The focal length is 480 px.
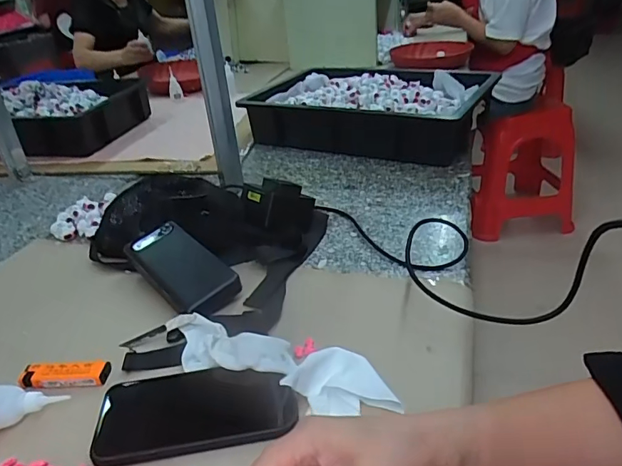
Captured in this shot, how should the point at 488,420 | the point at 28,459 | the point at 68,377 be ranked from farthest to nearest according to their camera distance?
the point at 68,377 > the point at 28,459 > the point at 488,420

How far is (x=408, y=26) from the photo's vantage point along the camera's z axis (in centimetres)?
193.0

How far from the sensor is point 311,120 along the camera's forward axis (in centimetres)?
91.5

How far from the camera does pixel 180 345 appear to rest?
47.1 cm

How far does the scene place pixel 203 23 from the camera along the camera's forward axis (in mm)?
656

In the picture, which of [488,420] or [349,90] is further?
[349,90]

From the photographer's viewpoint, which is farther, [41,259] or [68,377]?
[41,259]

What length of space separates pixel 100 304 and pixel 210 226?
16.2 centimetres

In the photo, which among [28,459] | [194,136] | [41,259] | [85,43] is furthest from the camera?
[85,43]

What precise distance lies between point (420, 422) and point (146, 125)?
3.575ft

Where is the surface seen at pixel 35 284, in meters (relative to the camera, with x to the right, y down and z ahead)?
(-0.359, 0.067, 0.615)

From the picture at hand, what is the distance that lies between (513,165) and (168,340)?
2.074 m

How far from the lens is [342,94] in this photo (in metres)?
0.941

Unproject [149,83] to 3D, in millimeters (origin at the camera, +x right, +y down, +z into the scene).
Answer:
(-479, -443, 1408)

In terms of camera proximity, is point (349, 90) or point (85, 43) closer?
point (349, 90)

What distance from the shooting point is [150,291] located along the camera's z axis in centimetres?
55.8

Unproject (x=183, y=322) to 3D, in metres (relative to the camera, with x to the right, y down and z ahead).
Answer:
(-0.130, 0.092, 0.487)

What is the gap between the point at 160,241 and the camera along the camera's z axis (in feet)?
1.935

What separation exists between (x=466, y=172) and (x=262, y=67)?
110.7 cm

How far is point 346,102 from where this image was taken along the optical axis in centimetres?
90.9

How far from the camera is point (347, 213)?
703 millimetres

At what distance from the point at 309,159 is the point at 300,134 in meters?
0.078

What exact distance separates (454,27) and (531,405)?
6.014ft
